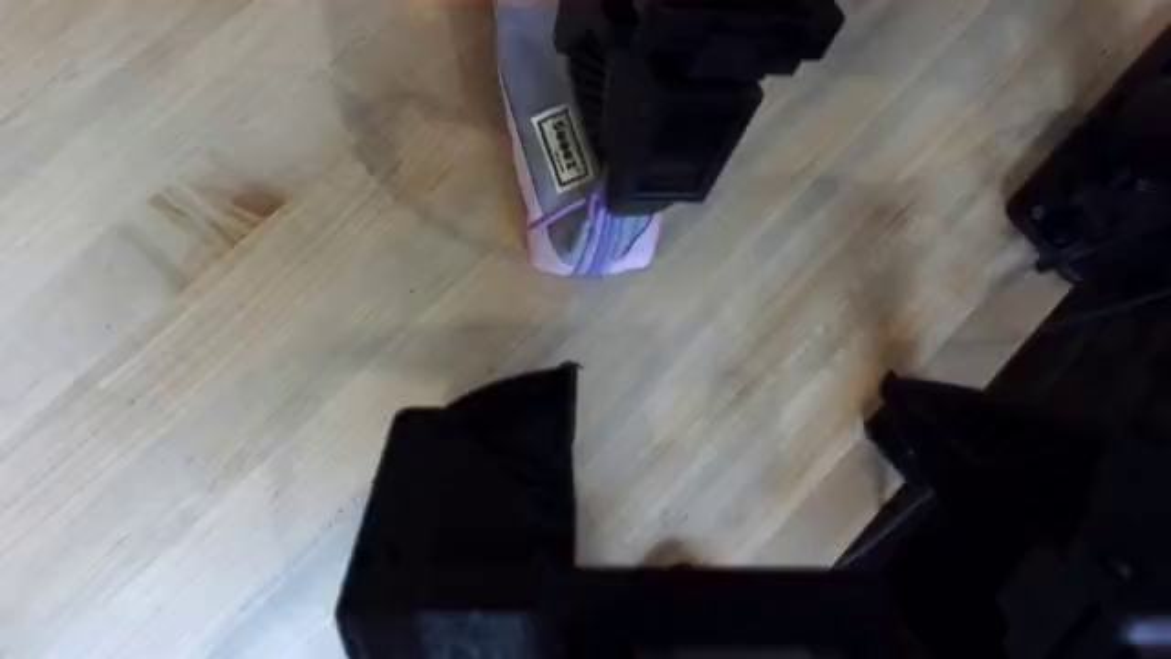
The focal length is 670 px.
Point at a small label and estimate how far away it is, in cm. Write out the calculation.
Position in the image: (555, 125)
Opposite edges: (550, 110), (578, 186)
Apparent span = √((578 - 550)² + (186 - 110)²) = 81 px
Real span ≈ 3.9 cm
Depth = focal length × real span / apparent span = 670 × 3.9 / 81 = 32.3 cm
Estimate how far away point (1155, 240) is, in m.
0.393
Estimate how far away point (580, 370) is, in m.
0.375
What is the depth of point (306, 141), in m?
0.355
